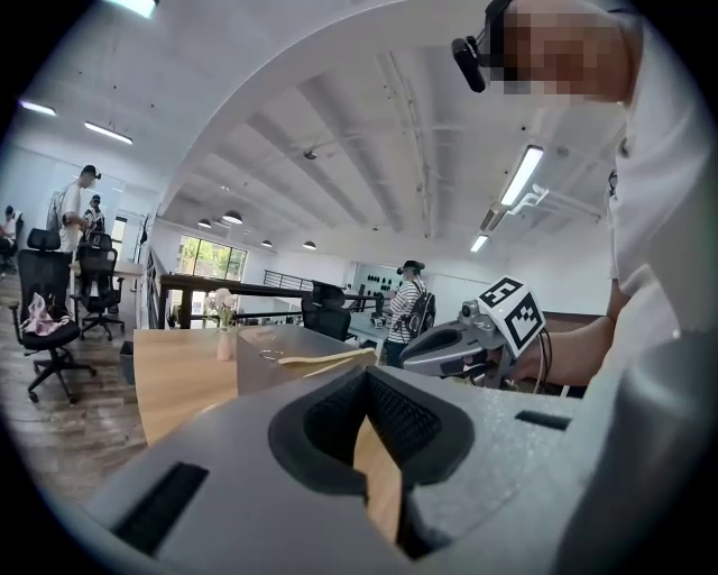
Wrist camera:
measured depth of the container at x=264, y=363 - 0.33m
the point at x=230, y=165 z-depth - 3.12m
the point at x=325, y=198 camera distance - 4.87m
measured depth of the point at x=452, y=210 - 3.77m
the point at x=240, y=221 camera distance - 3.52m
